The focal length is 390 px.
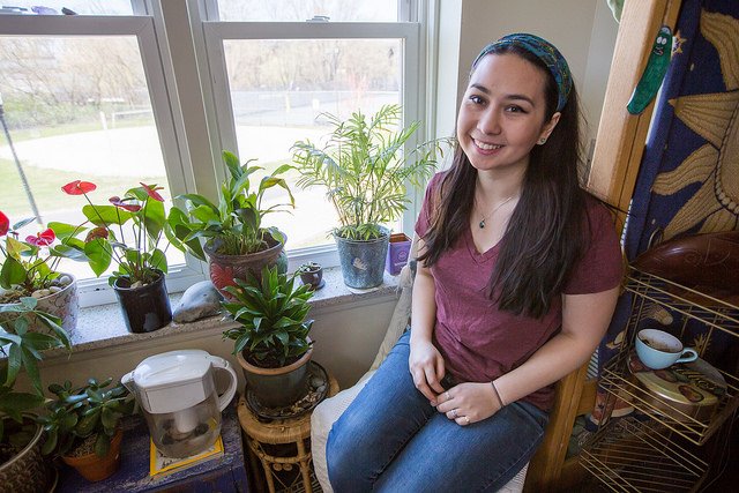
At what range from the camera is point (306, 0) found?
1.26 m

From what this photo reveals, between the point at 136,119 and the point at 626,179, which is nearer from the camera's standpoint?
the point at 626,179

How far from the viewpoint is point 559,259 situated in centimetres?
85

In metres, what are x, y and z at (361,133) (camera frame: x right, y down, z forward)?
(-0.02, -0.35, 1.24)

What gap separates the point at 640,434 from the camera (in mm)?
1257

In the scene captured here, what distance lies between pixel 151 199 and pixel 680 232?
1359 millimetres

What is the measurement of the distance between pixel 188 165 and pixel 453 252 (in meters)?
0.91

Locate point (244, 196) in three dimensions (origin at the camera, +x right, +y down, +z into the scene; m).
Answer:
(-0.37, -0.15, 1.17)

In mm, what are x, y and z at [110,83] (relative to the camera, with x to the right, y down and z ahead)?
(-783, -492, 1190)

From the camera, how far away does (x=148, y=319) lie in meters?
1.19

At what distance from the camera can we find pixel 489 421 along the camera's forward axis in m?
0.92

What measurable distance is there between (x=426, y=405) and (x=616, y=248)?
1.90 ft

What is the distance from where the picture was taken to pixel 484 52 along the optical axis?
34.3 inches

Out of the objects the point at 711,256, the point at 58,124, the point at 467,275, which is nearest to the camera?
the point at 711,256

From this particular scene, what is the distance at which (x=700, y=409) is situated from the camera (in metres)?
0.81

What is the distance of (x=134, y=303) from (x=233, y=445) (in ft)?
1.66

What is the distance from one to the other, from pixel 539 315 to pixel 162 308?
1078 millimetres

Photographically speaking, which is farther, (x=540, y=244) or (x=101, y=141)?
(x=101, y=141)

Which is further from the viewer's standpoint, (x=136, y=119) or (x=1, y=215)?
(x=136, y=119)

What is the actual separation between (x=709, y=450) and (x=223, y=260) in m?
1.62

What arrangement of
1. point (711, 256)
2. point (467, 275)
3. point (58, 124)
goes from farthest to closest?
point (58, 124) > point (467, 275) > point (711, 256)

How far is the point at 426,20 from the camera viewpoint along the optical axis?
54.1 inches

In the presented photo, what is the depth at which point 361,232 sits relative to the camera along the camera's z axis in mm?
1315
